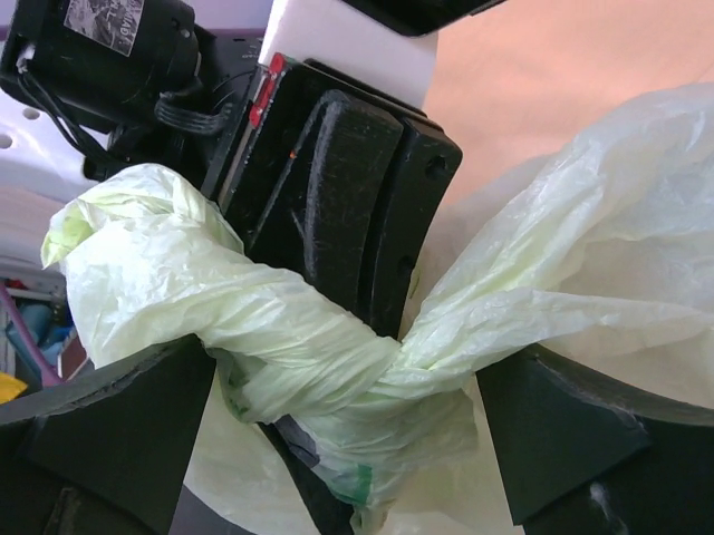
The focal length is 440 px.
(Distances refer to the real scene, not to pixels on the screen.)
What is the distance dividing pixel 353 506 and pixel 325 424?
0.03 m

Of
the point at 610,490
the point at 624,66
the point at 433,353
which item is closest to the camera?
the point at 610,490

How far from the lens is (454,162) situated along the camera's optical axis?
0.13 meters

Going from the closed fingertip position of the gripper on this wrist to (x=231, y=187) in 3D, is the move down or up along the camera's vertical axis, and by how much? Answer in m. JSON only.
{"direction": "up", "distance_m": 0.043}

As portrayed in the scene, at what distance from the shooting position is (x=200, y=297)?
0.11 metres

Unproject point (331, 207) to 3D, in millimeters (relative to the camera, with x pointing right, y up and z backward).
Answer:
(-7, 16, -116)

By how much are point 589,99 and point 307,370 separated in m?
0.28

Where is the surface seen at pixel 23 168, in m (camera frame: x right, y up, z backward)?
(-0.173, 0.053, -0.225)

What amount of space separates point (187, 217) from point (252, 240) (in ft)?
0.06

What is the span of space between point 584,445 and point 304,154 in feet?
0.30

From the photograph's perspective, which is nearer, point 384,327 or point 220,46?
point 384,327

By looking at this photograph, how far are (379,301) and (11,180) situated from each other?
0.763 ft

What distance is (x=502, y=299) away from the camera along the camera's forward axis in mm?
109

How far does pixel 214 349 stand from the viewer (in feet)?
0.43

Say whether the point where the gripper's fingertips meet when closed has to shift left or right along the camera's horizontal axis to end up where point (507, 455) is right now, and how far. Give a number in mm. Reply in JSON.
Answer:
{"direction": "right", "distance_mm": 44}

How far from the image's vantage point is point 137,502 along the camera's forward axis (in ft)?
0.31

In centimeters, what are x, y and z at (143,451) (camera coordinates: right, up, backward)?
(-4.8, -4.1, -9.8)

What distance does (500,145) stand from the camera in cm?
32.5

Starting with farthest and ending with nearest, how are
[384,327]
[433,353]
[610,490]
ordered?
[384,327] → [433,353] → [610,490]

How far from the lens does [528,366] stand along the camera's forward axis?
0.333 feet

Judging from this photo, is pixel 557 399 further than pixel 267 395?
No

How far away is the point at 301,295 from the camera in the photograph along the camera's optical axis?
0.373ft

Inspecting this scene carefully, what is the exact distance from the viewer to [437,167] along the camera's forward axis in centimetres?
13.1

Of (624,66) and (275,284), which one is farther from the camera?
(624,66)

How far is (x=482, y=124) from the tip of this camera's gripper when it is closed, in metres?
0.25

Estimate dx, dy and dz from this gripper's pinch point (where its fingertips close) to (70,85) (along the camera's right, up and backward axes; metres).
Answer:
(-0.097, 0.085, -0.006)

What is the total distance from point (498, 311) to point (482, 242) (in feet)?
0.09
